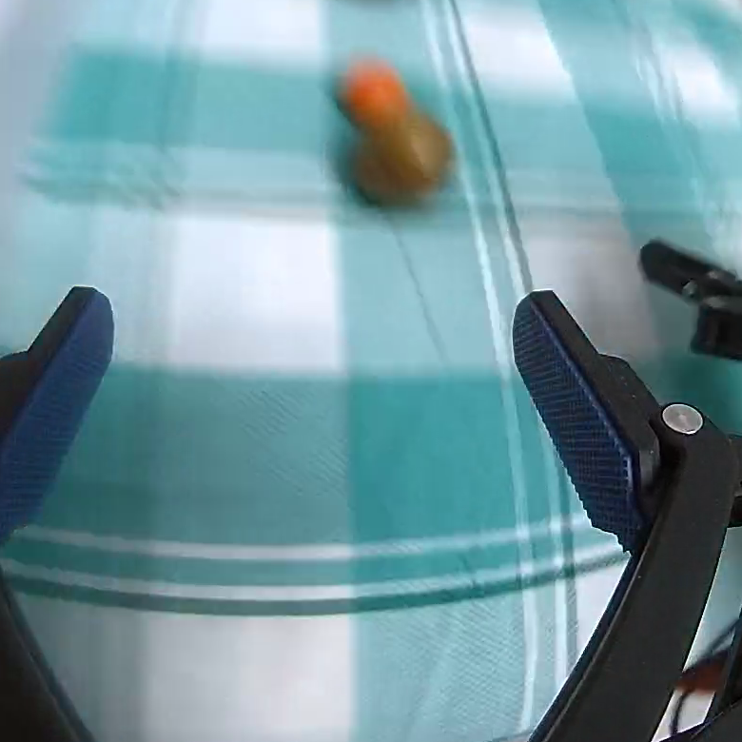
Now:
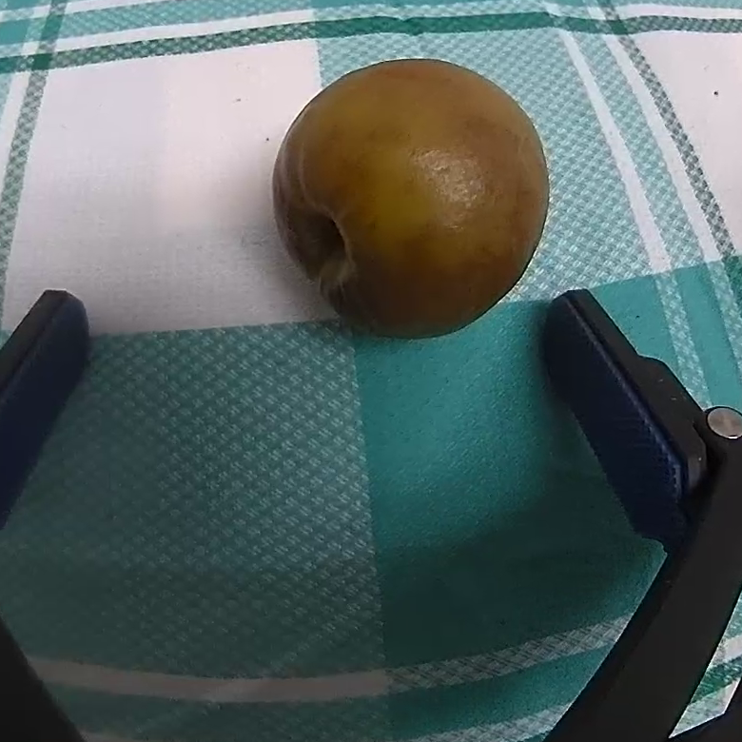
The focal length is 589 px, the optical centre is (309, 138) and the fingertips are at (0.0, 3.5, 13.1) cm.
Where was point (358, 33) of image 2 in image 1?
[351, 204]
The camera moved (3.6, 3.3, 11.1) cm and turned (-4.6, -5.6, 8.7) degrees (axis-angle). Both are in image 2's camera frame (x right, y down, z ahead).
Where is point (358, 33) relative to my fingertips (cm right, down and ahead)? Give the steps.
In image 1: (351, 204)
Lens distortion: small
Corrected for the turn = (351, 204) rotated by (4.6, 5.6, -8.7) degrees = (415, 146)
Disparity in y = 146 − 33 = 113 px
Pixels from centre = 146 − 138 = 8 px
Depth = (focal length × move down − pixels from centre × move ahead) / disparity = (589 × 3.3 − 8 × 11.1) / 113 = (1943.7 − 88.8) / 113 = 1854.9 / 113 = 16.4 cm
Right of the camera = (x − centre x) × depth / focal length = (358 − 309) × 16.4 / 589 = 1.4 cm
Down from the camera = (y − centre y) × depth / focal length = (33 − 138) × 16.4 / 589 = -2.9 cm
Offset = (right, down, depth) − fingertips = (1.4, -2.9, 16.4) − (0.0, 3.5, 13.1) = (1.4, -6.4, 3.3) cm
Would closing now pinch that exact spot? no
